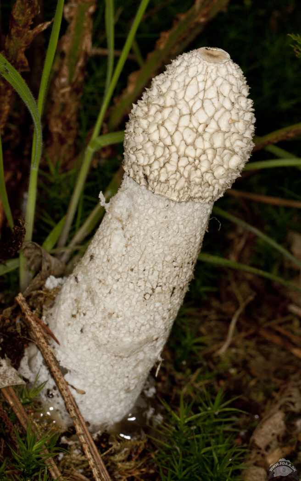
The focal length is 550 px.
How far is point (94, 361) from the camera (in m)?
0.209
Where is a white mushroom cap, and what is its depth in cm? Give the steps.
Pixel: (191, 128)
Endpoints: (164, 195), (223, 50)
Apparent size = sqrt((223 - 164)**2 + (195 - 50)**2) = 157 px
Actual size ~ 4.8 cm
Distance from the camera = focal length * actual size / apparent size = 550 * 4.8 / 157 = 16.8 cm
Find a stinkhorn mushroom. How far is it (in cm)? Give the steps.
Pixel: (151, 232)
Endpoints: (81, 411), (223, 50)
Apparent size = sqrt((223 - 81)**2 + (411 - 50)**2) = 388 px
Actual size ~ 13.3 cm
Distance from the camera = focal length * actual size / apparent size = 550 * 13.3 / 388 = 18.9 cm
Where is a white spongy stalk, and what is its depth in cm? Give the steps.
Pixel: (124, 299)
Endpoints: (81, 412), (163, 197)
Apparent size = sqrt((163 - 81)**2 + (412 - 197)**2) = 230 px
Actual size ~ 8.4 cm
Distance from the camera = focal length * actual size / apparent size = 550 * 8.4 / 230 = 20.1 cm
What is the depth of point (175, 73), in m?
0.166
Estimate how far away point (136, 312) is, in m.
0.197
